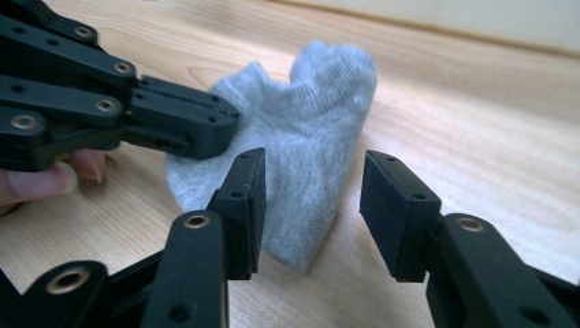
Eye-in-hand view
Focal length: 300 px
The spot at pixel (367, 144) is at a depth of fourteen centimetres.
A straight line from the spot at pixel (506, 145) to the spot at pixel (203, 152) would be twelve centimetres long.
Seen from the camera, the spot at pixel (497, 108) lies at a depth of thirteen centimetres.
The range from the camera to the spot at pixel (82, 217) is fourteen centimetres.
The distance between the lens and the spot at pixel (96, 43) is twelve centimetres.
Seen from the camera, the spot at pixel (506, 145) lies at a depth of twelve centimetres.
The camera sees the spot at pixel (450, 192) at a depth of twelve centimetres.
Along the camera's viewing axis, the spot at pixel (203, 152) is eleven centimetres out.
